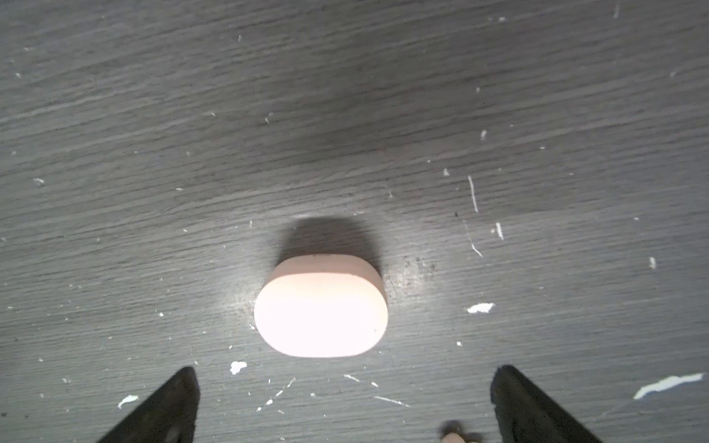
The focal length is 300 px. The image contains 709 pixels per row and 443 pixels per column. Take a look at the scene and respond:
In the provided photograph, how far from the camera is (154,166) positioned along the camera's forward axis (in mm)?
139

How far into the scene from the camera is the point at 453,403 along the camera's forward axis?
177 millimetres

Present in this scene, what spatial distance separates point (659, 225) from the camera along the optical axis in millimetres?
141

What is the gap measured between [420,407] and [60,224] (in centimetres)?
21.2

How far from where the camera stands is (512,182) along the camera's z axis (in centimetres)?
13.7

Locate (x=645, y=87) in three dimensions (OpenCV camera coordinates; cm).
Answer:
(11.9, -5.2, 12.3)

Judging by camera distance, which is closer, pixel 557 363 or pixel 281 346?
pixel 281 346

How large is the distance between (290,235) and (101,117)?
0.098m

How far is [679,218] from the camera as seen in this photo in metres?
0.140

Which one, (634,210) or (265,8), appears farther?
(634,210)

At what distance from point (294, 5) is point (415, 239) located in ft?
0.353

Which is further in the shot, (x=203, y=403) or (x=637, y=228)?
(x=203, y=403)

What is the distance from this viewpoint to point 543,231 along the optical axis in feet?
0.471

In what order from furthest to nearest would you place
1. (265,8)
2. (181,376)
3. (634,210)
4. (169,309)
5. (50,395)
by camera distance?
1. (50,395)
2. (169,309)
3. (634,210)
4. (265,8)
5. (181,376)

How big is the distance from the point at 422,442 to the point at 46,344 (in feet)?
0.741

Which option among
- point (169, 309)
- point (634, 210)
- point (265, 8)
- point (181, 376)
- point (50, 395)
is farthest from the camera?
point (50, 395)

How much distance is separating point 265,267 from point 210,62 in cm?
9.1

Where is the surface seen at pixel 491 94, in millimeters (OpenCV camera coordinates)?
(57, -50, 126)

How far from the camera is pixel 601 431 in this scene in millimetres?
180

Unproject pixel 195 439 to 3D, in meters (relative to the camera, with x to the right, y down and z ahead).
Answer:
(-0.099, 0.127, 0.193)

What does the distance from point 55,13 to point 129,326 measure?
14.4 cm

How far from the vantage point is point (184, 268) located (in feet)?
0.510

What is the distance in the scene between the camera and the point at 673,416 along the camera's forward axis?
6.88 inches
